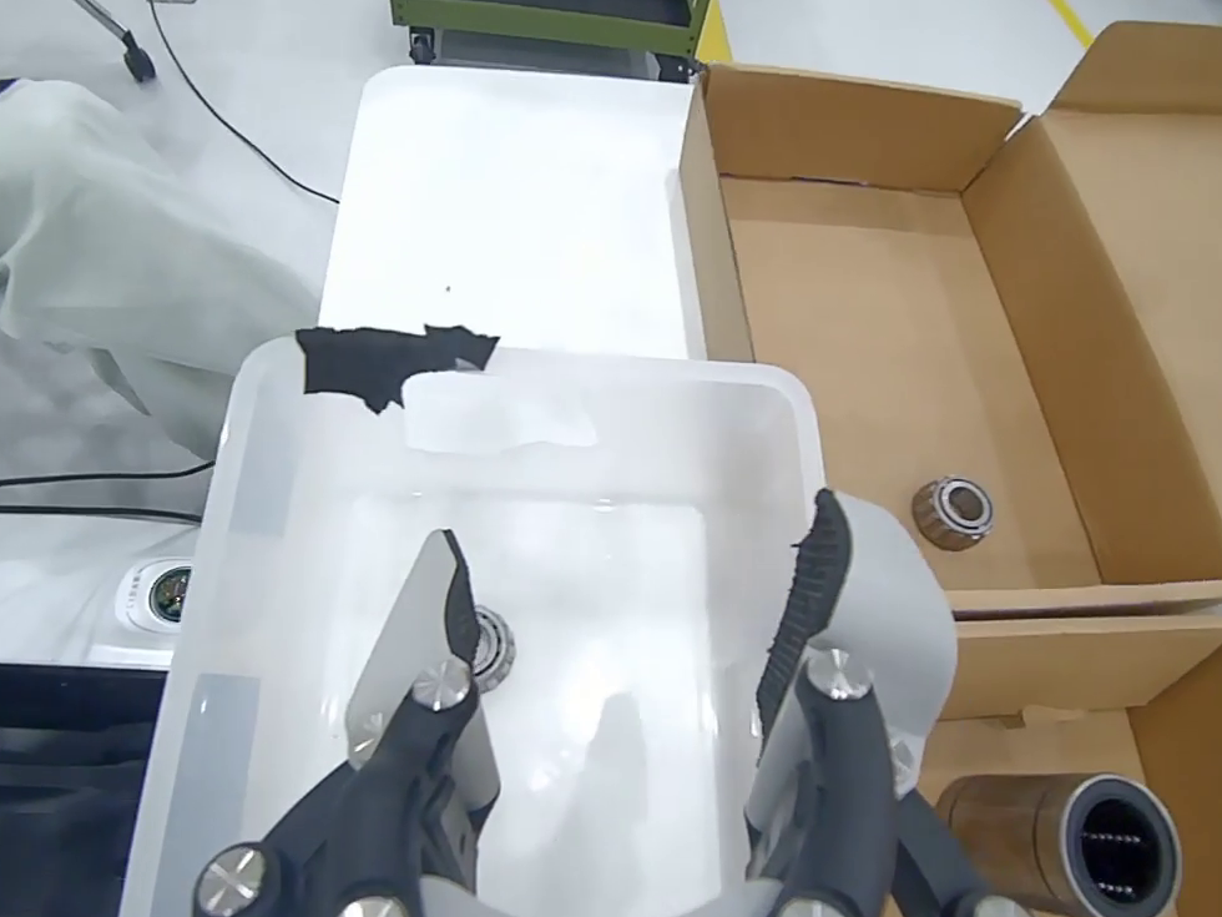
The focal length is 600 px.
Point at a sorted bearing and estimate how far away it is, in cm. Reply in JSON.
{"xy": [953, 510], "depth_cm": 29.4}
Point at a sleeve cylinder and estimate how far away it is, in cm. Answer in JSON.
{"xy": [1056, 850], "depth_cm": 19.0}
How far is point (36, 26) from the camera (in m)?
1.15
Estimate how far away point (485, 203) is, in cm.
35.9
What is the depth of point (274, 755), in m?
0.24
